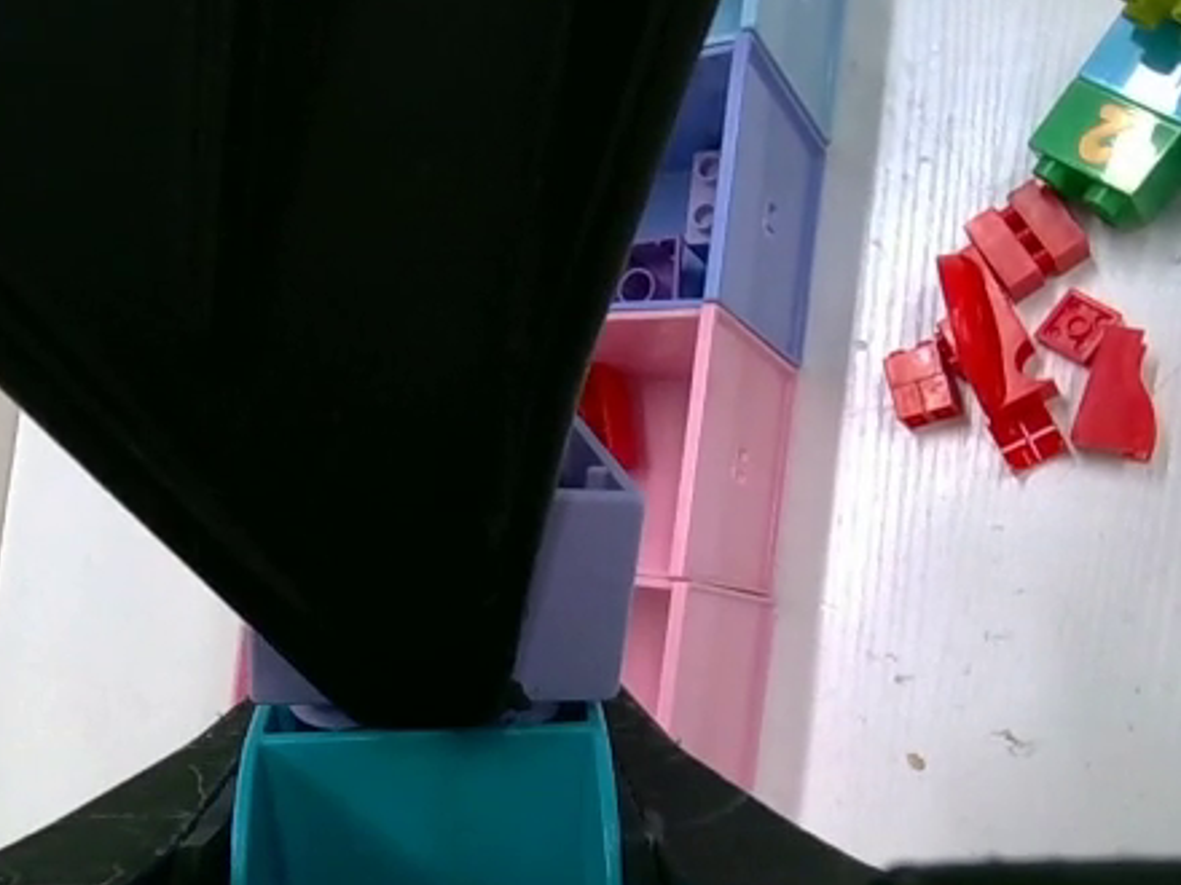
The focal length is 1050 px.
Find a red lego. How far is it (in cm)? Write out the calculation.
Pixel: (1117, 419)
Edge pixels: (1113, 328), (1113, 454)
Size in pixels = 454 - 328 = 126 px
True size ≈ 3.4 cm
Depth = focal length · true size / size in pixels = 1050 · 3.4 / 126 = 28.3 cm
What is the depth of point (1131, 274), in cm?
28.9
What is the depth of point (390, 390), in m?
0.070
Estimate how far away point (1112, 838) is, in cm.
28.0
